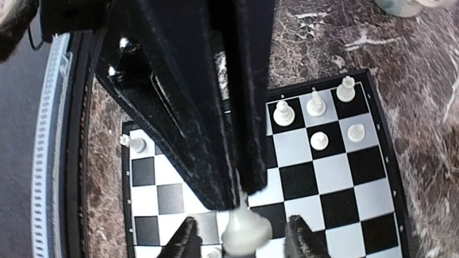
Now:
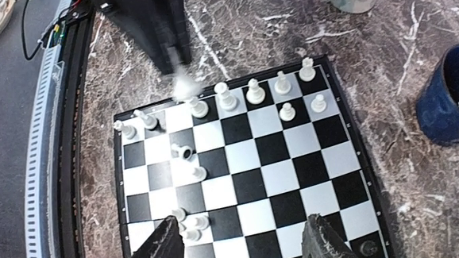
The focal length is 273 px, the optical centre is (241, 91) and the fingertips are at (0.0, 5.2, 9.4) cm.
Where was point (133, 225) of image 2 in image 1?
[140, 247]
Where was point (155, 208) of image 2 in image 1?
[164, 234]
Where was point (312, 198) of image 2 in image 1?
[337, 241]
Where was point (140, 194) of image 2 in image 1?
[148, 217]
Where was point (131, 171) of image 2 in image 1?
[139, 189]
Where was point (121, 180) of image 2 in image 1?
[129, 198]
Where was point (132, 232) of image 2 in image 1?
[139, 254]
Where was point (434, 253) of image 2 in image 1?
out of view
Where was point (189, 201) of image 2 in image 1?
[202, 231]
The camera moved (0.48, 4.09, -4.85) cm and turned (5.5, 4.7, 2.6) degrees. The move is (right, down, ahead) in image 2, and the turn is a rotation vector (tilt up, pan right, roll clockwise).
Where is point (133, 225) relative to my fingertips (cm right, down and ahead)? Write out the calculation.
Match in image 1: (140, 247)
Lens distortion: too large to triangulate
Estimated depth ≈ 25.9 cm
Right of the camera ≈ -12.0 cm
Down from the camera ≈ 14.7 cm
From the fingertips = (right, down, depth) - fingertips = (-12.0, 14.7, 25.9) - (0.0, 5.2, 9.4) = (-12.0, 9.5, 16.5) cm
If I closed now, would that point be between the fingertips? no
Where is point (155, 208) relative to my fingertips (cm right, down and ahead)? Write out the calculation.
Match in image 1: (164, 234)
Lens distortion: too large to triangulate
Estimated depth ≈ 26.4 cm
Right of the camera ≈ -9.3 cm
Down from the camera ≈ 12.6 cm
From the fingertips = (right, down, depth) - fingertips = (-9.3, 12.6, 26.4) - (0.0, 5.2, 9.4) = (-9.3, 7.4, 17.0) cm
If I closed now, would that point be between the fingertips? no
